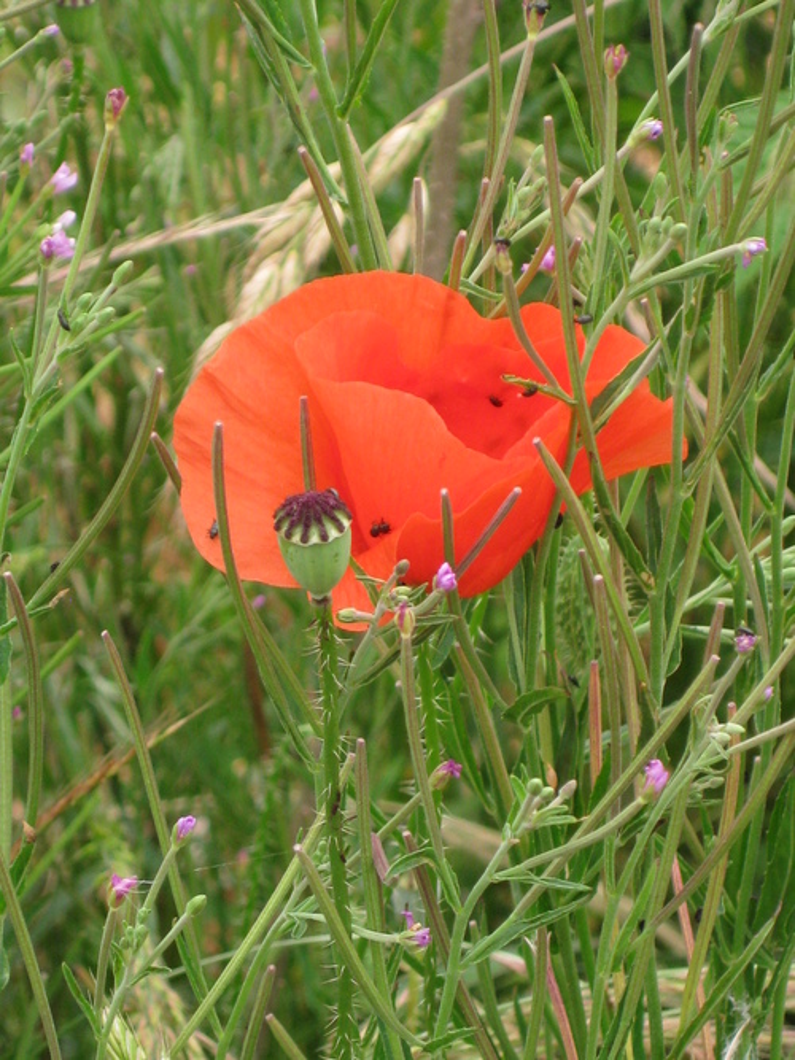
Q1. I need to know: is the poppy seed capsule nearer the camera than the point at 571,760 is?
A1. Yes.

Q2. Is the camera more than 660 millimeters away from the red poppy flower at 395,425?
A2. No.

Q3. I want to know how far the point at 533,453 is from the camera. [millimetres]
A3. 330 millimeters.

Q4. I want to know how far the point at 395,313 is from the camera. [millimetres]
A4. 351 millimeters.

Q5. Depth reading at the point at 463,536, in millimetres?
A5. 330 millimeters.

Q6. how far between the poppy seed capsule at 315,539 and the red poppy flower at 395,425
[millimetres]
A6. 40 millimeters.

